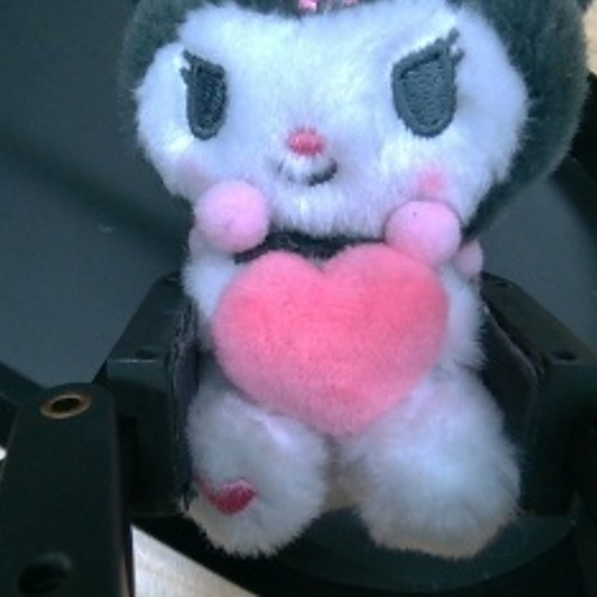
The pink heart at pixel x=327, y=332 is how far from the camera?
The pink heart at pixel x=327, y=332 sits about 0.062 m away.

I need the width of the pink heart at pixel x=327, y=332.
0.024 m

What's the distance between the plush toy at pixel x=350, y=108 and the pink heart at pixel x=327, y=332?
approx 0.027 m

